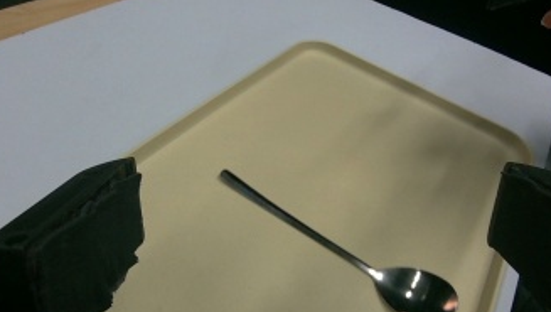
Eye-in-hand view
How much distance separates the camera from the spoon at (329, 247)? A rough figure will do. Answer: About 256 mm
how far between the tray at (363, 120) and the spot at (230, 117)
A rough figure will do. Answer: About 129 mm
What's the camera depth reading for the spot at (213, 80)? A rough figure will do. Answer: About 374 mm
